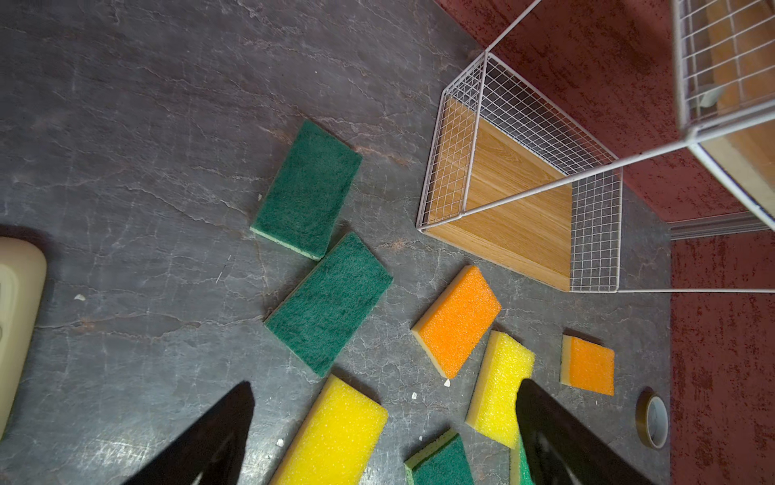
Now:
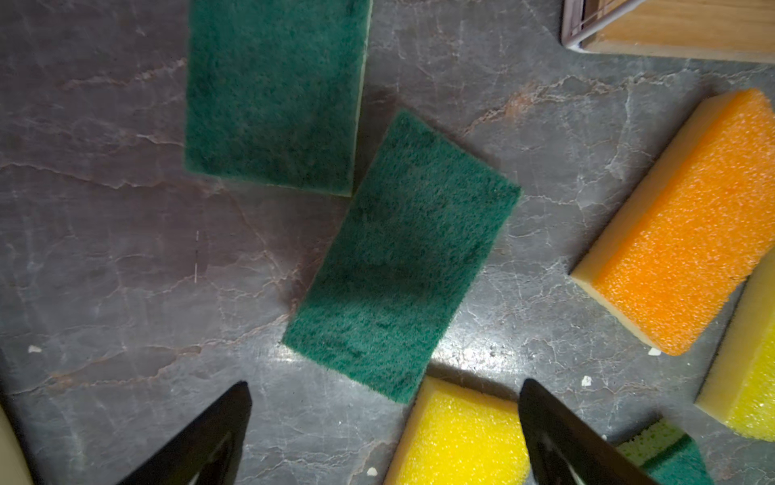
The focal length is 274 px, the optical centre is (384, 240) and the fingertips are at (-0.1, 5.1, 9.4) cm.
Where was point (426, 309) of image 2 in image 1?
[343, 323]
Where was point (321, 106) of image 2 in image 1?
[320, 220]
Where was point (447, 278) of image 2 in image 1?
[356, 310]
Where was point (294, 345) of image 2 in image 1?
[272, 327]
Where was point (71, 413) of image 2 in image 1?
[75, 353]
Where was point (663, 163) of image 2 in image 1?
[450, 286]
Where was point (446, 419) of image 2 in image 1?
[341, 395]
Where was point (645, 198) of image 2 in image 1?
[441, 298]
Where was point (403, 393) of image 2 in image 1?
[322, 369]
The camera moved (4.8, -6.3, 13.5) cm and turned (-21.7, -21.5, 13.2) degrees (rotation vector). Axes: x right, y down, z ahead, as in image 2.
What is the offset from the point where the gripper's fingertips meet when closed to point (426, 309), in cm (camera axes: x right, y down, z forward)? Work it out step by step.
In image 1: (343, 323)
Lens distortion: small
Corrected for the turn = (343, 323) rotated by (21.7, 21.5, -13.2) degrees = (455, 212)
Disparity in y = 212 - 309 = -97 px
Pixels from centre = 212 - 240 = -28 px
Depth = (focal length * move down - pixels from centre * move ahead) / disparity = (274 * (-6.3) - (-28) * 13.5) / (-97) = (-1726.2 - (-378)) / (-97) = -1348.2 / (-97) = 13.9 cm
Right of the camera: about 2.2 cm
Down from the camera: about 3.3 cm
From the fingertips = (right, down, depth) - fingertips = (2.2, 3.3, 13.9) - (-0.1, 5.1, 9.4) = (2.3, -1.8, 4.5) cm
Between the fingers? no
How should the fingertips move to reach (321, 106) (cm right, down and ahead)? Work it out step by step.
In image 1: (320, 220)
Lens distortion: small
Corrected for the turn = (320, 220) rotated by (21.7, 21.5, -13.2) degrees = (407, 113)
Disparity in x = 407 - 321 = 86 px
Pixels from centre = 407 - 384 = 23 px
Depth = (focal length * move right - pixels from centre * move ahead) / disparity = (274 * 4.8 - 23 * 13.5) / 86 = (1315.2 - 310.5) / 86 = 1004.7 / 86 = 11.7 cm
Right of the camera: about -2.7 cm
Down from the camera: about -5.4 cm
From the fingertips = (right, down, depth) - fingertips = (-2.7, -5.4, 11.7) - (-0.1, 5.1, 9.4) = (-2.6, -10.5, 2.3) cm
Between the fingers? no
